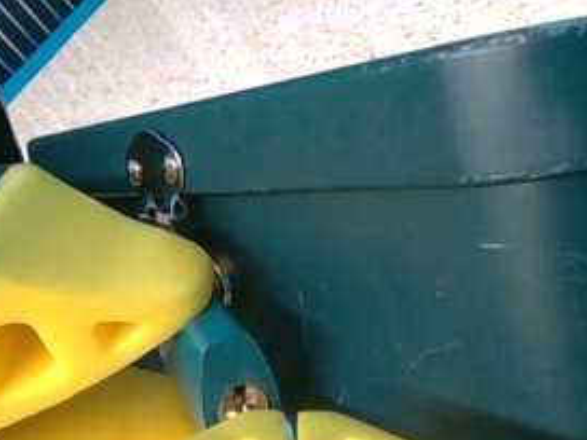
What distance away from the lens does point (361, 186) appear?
104 millimetres

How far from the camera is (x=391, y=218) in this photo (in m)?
0.102

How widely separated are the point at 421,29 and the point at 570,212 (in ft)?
1.129

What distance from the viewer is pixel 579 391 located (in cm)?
9.0

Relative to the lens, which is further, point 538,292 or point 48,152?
point 48,152

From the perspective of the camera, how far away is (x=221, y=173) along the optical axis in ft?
0.421

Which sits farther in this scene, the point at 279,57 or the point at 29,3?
the point at 29,3

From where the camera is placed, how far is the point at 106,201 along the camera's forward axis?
6.54 inches

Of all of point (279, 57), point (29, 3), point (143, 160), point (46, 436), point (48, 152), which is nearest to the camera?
point (46, 436)

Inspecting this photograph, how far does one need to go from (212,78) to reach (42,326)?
0.411 metres

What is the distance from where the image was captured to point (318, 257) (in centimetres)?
11.8

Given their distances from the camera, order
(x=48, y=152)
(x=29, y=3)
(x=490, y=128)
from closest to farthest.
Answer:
(x=490, y=128), (x=48, y=152), (x=29, y=3)

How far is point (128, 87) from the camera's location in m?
0.574

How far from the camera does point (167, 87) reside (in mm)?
539

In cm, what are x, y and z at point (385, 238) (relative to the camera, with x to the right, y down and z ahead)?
(1.1, 0.2, 10.5)

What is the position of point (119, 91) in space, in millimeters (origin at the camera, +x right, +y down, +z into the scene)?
(-121, -90, 581)

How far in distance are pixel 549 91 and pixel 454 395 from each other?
41 millimetres

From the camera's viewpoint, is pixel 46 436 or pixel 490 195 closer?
pixel 490 195

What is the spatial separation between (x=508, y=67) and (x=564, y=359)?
0.103 feet

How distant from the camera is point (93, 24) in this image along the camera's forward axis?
0.718 m

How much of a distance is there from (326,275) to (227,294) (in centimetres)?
2.6

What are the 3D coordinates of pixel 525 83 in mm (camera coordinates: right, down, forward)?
(23, -14, 83)
